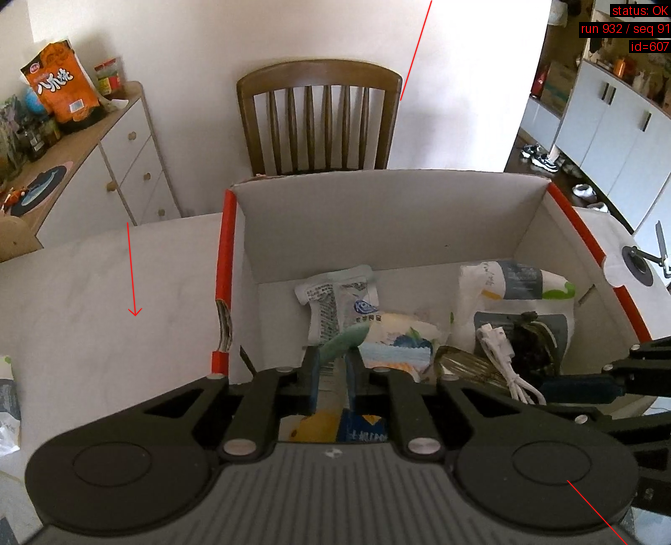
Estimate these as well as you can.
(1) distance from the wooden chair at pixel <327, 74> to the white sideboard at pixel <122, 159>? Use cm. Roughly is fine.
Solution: 58
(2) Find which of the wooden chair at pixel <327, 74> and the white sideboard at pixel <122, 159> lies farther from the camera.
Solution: wooden chair
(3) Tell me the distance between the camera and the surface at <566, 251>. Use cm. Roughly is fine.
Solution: 22
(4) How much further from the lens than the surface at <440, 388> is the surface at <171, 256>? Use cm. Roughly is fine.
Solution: 22
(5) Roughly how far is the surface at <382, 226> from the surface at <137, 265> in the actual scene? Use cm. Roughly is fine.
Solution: 26
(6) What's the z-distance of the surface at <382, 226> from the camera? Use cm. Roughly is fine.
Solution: 25
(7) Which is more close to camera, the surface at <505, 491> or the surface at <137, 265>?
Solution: surface at <505, 491>
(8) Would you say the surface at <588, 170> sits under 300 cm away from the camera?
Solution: yes
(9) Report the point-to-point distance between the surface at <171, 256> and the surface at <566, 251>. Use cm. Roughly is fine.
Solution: 39
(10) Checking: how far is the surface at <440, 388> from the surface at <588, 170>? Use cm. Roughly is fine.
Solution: 252
